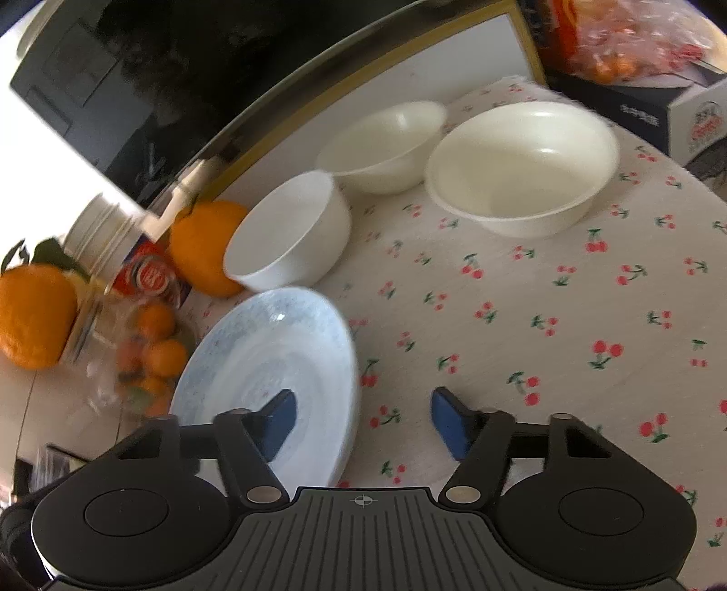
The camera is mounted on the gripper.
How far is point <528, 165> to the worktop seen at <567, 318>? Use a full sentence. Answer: Between point <528, 165> and the worktop seen at <567, 318>, the distance is 11.7 centimeters.
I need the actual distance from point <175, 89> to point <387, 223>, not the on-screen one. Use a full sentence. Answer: A straight line from point <175, 89> to point <387, 223> would be 22.2 centimeters long.
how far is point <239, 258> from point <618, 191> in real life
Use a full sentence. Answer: Point <618, 191> and point <239, 258> are 28.2 centimeters apart.
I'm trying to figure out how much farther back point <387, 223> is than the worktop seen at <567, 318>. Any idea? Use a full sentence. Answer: With the worktop seen at <567, 318> set to zero depth, point <387, 223> sits at 10.6 centimeters.
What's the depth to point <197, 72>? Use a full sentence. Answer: In camera coordinates, point <197, 72> has a depth of 20.7 centimeters.
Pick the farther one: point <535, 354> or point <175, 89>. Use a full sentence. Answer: Ranking point <535, 354> and point <175, 89> by depth, the farther comes out as point <175, 89>.
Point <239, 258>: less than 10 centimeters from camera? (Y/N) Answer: N
